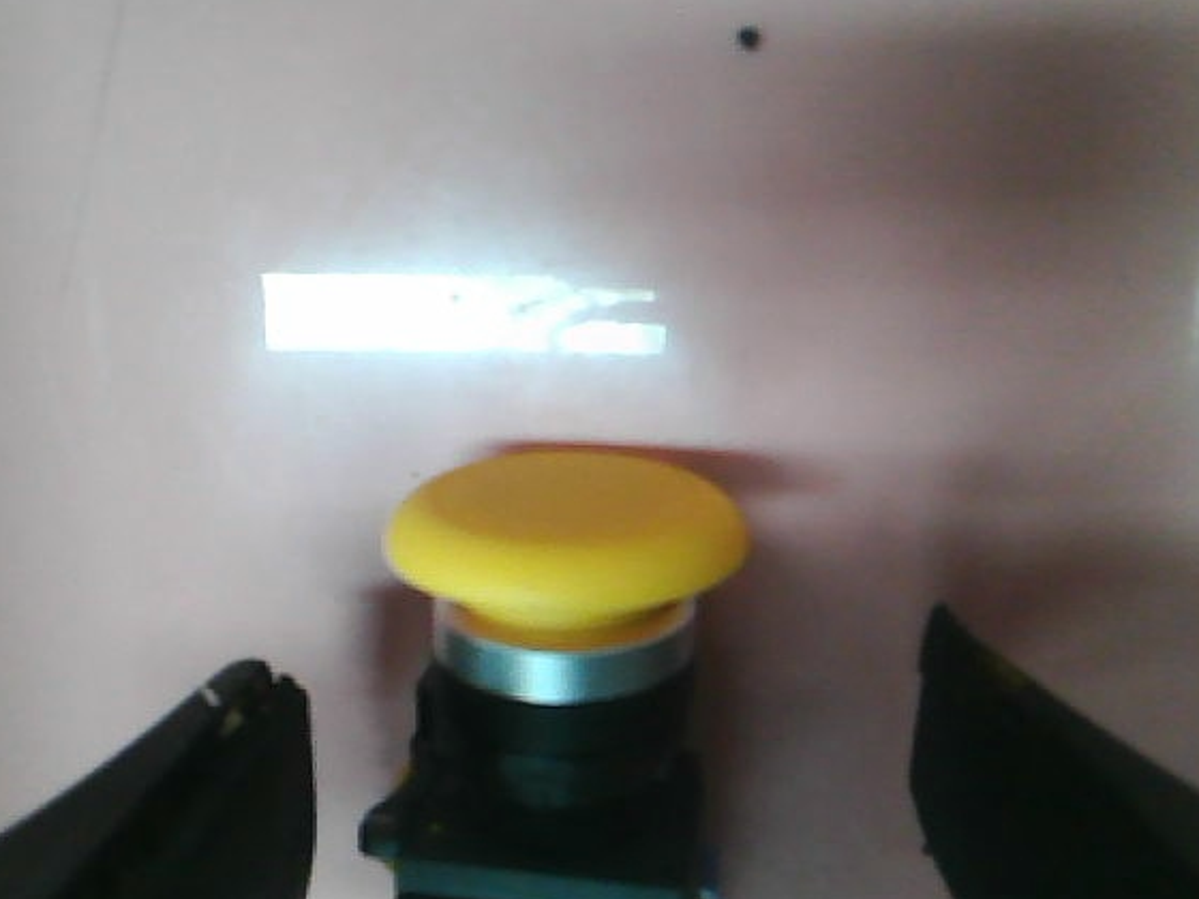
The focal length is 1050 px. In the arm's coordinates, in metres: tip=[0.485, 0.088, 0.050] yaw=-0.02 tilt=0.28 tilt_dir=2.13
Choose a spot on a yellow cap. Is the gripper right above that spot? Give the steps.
Yellow cap: pixel (570, 542)
Where the gripper would land: (611, 731)
Gap right in the picture ~ -0.003 m
Gap up in the picture ~ 0.023 m
Picture right, in the arm's axes = (cos(yaw), sin(yaw)) = (cos(-0.02), sin(-0.02)) = (1.000, -0.020)
Picture up, in the arm's axes = (-sin(yaw), cos(yaw)) = (0.020, 1.000)
Move = gap right * picture right + gap up * picture up = -0.003 * (1.000, -0.020) + 0.023 * (0.020, 1.000) = (-0.003, 0.023) m
Goal = tip + move = (0.485, 0.088) + (-0.003, 0.023) = (0.482, 0.111) m
Length of the move = sqrt((-0.003)**2 + 0.023**2) = 0.023 m
Lined up (within 0.02 m)? 0.023 >= 0.02, so no
